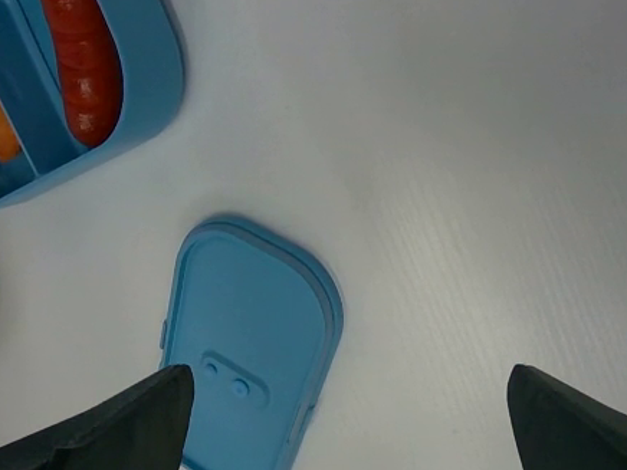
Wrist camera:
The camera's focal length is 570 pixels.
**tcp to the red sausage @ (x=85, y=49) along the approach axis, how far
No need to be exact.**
Still 17 cm.

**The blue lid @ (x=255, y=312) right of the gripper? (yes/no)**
No

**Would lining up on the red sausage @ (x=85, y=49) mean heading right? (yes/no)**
No

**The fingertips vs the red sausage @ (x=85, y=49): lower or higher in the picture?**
The fingertips are lower in the picture.

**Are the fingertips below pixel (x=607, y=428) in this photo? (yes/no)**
No.

